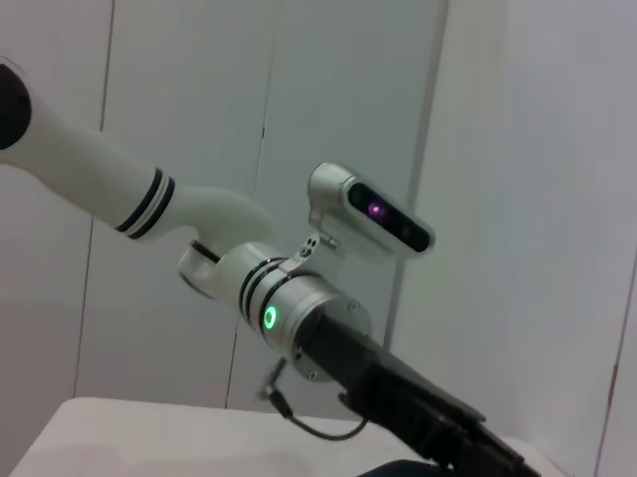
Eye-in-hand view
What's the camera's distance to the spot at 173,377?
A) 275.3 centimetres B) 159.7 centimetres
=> B
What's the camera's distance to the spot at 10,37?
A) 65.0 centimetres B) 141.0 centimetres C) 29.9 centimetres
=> B
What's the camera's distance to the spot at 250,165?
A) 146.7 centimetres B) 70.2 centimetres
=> A
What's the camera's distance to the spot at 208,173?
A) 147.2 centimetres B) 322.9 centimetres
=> A
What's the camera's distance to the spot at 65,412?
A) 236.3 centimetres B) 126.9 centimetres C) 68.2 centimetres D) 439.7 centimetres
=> C
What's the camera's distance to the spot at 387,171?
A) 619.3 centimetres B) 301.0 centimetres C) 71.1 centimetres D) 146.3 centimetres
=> D
